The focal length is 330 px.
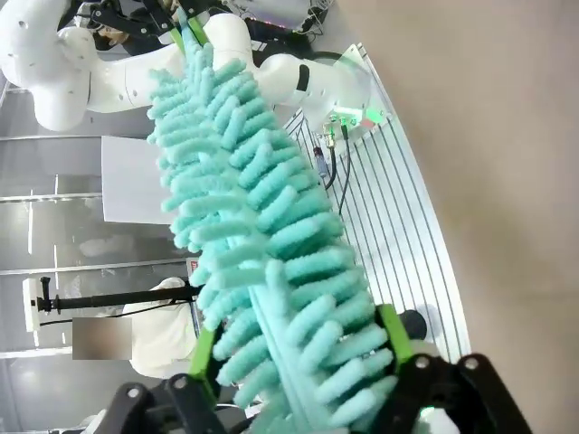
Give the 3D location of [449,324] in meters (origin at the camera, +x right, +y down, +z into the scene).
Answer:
(0.321, 0.204, 0.583)

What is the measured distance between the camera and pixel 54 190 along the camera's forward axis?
2347 mm

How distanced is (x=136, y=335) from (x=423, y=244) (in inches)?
60.47

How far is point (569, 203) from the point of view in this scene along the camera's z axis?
282mm

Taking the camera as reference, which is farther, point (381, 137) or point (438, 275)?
point (381, 137)

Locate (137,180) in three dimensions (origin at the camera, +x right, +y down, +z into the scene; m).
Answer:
(-0.425, -0.119, 0.831)

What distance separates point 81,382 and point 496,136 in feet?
9.298

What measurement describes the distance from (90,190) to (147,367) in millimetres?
1773

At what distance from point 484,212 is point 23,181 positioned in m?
3.240

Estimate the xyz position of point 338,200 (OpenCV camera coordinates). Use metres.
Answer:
(0.129, -0.061, 0.856)

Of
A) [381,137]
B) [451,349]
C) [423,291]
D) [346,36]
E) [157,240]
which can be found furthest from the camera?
[157,240]

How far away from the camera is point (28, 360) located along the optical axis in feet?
5.904

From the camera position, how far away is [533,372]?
12.29 inches

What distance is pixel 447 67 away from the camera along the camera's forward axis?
0.412 meters

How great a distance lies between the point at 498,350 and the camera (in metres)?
0.362

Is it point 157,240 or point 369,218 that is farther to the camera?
point 157,240

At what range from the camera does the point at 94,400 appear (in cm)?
195.9

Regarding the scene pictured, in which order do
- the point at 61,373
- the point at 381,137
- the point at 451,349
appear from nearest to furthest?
the point at 451,349 → the point at 381,137 → the point at 61,373

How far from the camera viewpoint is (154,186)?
2.744ft

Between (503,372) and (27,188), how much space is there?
327.2cm

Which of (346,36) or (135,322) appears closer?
(135,322)

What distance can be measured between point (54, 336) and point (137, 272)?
0.923 metres

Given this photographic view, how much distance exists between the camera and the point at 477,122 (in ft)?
1.259
